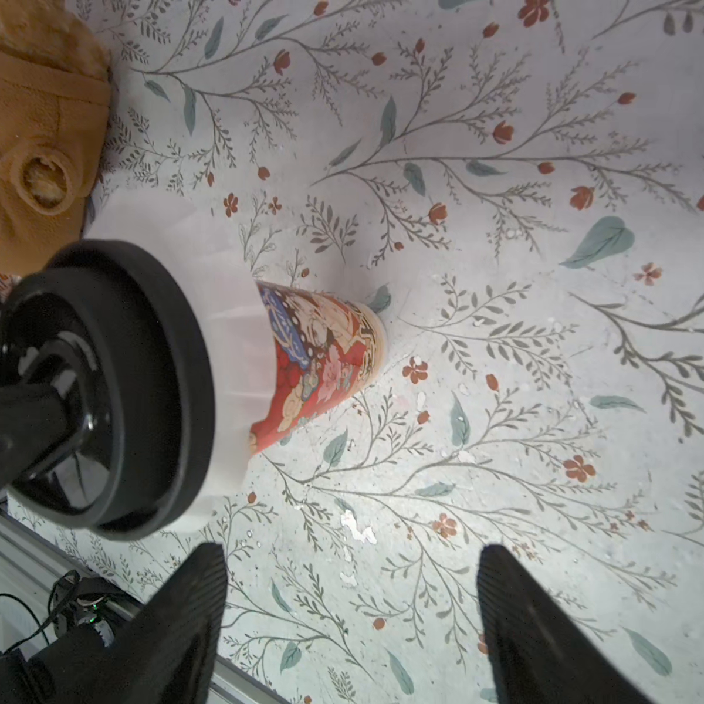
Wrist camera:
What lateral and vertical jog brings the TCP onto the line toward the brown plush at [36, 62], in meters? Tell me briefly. Adjust 0.261 m to the left and 0.137 m up.
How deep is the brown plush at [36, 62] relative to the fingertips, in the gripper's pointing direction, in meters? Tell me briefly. Something like 0.320 m.
